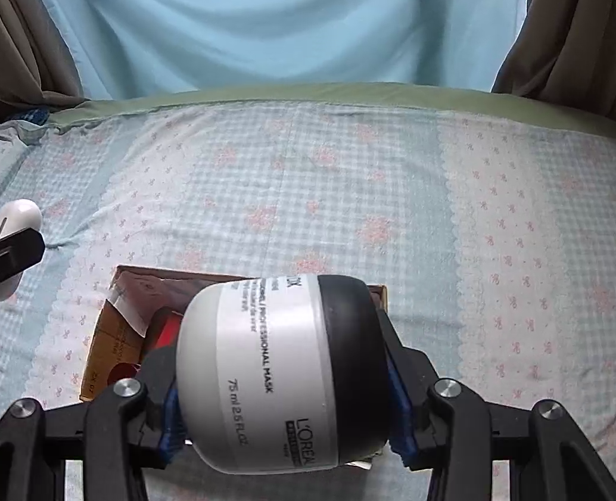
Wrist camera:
Question: As seen in the photo, which lies farther from the camera: the spot at column 182, row 236 or the spot at column 498, row 3?
(A) the spot at column 182, row 236
(B) the spot at column 498, row 3
Answer: B

Question: What's the z-distance of the spot at column 266, row 214 from the camera?
(A) 53 centimeters
(B) 99 centimeters
Answer: A

Question: What is the distance between the camera and the spot at column 398, row 170?
(A) 55 centimeters
(B) 99 centimeters
(C) 178 centimeters
(D) 30 centimeters
Answer: A

Question: the spot at column 485, row 127 further than 30 centimeters from cam
(A) No
(B) Yes
Answer: B

Question: What's the camera depth reading for the spot at column 61, row 8?
(A) 74 centimeters
(B) 34 centimeters
(C) 7 centimeters
(D) 16 centimeters
Answer: A

Question: the depth at the spot at column 294, row 203?
(A) 254 centimeters
(B) 117 centimeters
(C) 54 centimeters
(D) 25 centimeters
Answer: C

Question: Any idea how far the spot at column 266, row 214 is from the spot at column 498, row 3?
(A) 35 centimeters
(B) 74 centimeters
(C) 328 centimeters
(D) 156 centimeters
Answer: B

